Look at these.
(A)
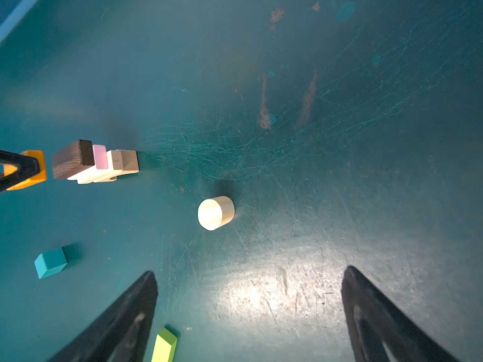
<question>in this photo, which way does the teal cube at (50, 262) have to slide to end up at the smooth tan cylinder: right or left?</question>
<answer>Right.</answer>
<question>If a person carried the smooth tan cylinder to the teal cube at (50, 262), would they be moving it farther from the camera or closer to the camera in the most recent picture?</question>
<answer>Farther.</answer>
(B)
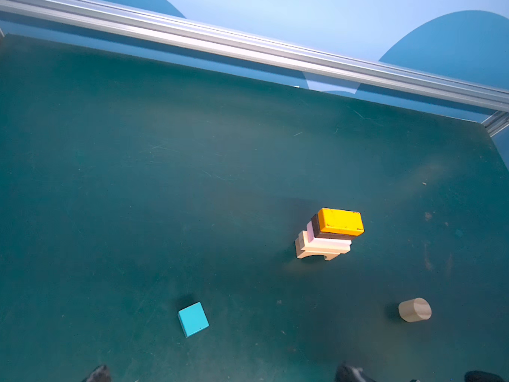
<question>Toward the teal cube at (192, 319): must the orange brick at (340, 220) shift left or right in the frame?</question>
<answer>Left.</answer>
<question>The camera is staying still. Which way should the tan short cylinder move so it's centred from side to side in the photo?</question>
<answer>Left.</answer>
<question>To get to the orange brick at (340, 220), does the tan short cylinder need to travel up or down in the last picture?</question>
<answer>Up.</answer>
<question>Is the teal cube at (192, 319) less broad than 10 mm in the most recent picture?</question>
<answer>No.</answer>
